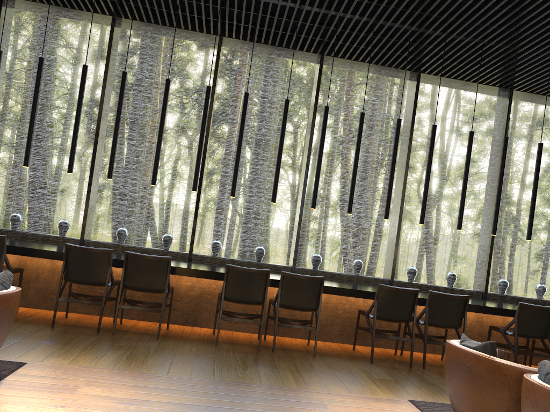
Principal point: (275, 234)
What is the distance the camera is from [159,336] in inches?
185

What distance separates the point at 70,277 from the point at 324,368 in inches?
104

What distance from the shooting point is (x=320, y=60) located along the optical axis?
698 cm

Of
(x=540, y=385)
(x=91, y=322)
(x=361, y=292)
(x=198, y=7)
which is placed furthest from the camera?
(x=198, y=7)

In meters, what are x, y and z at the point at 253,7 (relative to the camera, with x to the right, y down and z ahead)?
(-0.27, -2.78, 5.83)

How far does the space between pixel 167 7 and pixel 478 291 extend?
6.10 metres

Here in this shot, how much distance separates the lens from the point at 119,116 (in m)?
5.50

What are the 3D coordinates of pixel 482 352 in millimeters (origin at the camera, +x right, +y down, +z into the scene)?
(1307, 744, 2993)

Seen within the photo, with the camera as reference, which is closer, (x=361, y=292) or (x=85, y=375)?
(x=85, y=375)

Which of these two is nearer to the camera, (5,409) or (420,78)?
(5,409)

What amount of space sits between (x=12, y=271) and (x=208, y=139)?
125 inches

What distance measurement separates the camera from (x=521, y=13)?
516 cm

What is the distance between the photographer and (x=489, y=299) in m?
7.34

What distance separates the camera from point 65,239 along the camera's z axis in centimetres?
662

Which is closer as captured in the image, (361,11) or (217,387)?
(217,387)

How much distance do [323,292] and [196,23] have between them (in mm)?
4039

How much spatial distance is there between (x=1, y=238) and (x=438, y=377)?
4482mm

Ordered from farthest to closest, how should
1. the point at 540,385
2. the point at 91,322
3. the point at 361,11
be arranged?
the point at 361,11
the point at 91,322
the point at 540,385

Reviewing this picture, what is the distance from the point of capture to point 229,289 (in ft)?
16.1

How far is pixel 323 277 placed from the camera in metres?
4.95

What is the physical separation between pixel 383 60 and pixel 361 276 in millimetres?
3165

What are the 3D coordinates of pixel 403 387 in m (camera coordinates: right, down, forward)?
(1.13, 1.35, 4.18)

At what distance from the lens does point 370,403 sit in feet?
11.8
